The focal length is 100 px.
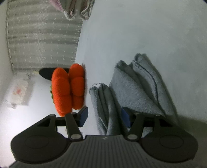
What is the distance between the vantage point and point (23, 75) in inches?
76.40

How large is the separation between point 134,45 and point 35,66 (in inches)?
107.53

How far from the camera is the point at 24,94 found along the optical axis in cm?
162.5

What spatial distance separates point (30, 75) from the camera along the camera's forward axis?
2061mm

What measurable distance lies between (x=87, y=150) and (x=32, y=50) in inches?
103.28

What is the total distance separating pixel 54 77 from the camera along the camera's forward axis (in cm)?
57.3

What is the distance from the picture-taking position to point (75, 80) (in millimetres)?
601

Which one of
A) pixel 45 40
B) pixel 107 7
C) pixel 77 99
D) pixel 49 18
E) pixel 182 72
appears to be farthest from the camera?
pixel 45 40

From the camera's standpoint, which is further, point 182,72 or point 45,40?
point 45,40

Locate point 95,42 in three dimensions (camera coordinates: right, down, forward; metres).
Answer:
(-0.048, -0.217, 0.461)

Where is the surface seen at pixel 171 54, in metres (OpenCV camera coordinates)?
(0.095, -0.043, 0.107)

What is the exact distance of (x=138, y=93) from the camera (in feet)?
0.407

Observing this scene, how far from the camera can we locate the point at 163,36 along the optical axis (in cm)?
11.6

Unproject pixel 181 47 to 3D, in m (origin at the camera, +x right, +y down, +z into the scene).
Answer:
(0.103, -0.051, 0.089)

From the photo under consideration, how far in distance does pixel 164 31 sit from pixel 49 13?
7.549ft

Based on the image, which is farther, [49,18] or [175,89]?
[49,18]

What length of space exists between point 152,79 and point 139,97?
1.18 inches

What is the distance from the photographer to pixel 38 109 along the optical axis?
1.655 meters

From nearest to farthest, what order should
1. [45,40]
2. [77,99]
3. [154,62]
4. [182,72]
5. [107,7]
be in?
[182,72] < [154,62] < [107,7] < [77,99] < [45,40]

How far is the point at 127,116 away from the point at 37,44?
8.243 feet

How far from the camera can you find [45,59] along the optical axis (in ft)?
6.757

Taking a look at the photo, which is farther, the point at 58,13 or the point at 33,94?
the point at 33,94

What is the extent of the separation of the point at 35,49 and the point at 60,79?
6.801 feet
